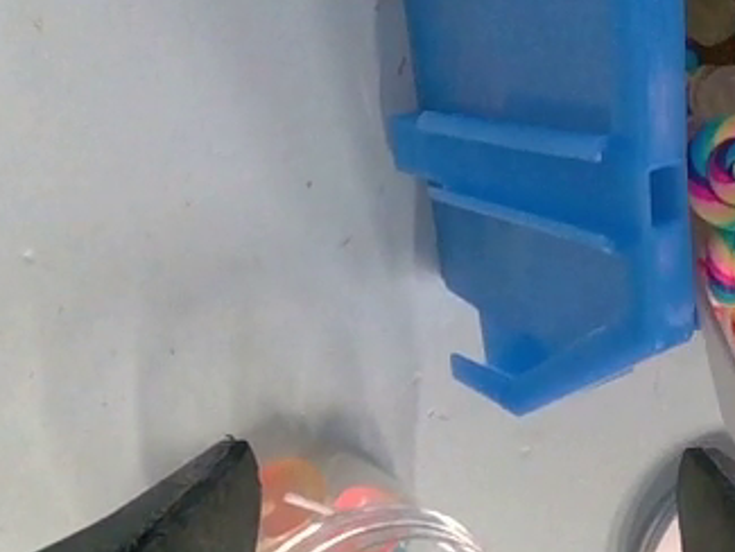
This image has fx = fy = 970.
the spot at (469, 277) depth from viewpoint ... 27.6 centimeters
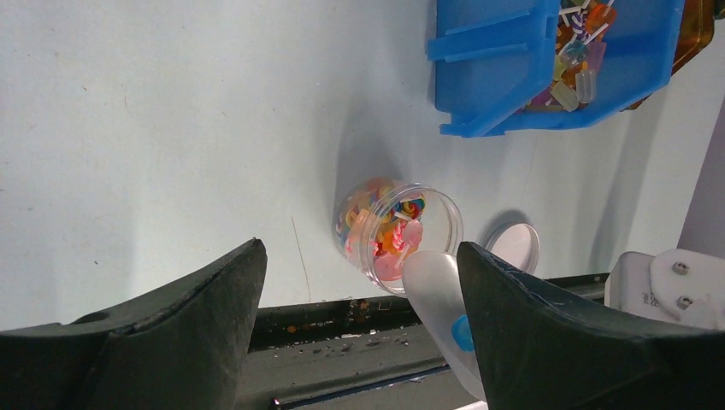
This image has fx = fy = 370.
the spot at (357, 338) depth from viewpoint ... 33.4 centimeters
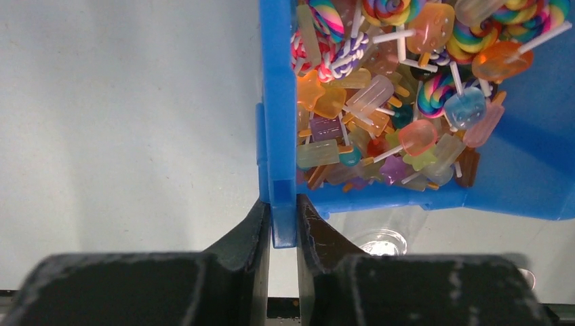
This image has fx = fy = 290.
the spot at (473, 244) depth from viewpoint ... 31.7 centimeters
